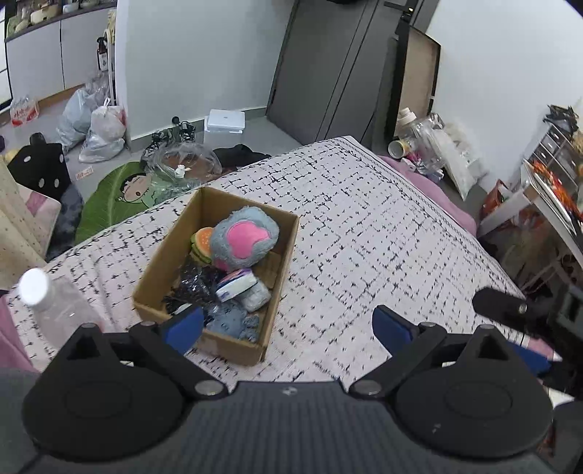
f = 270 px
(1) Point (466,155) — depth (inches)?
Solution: 33.7 inches
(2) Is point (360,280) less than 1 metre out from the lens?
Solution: yes
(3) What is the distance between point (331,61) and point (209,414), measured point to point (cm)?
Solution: 147.6 centimetres
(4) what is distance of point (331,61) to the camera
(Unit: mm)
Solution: 1143 millimetres
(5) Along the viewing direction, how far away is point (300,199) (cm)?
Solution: 53.0 centimetres
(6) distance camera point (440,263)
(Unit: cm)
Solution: 50.7 centimetres
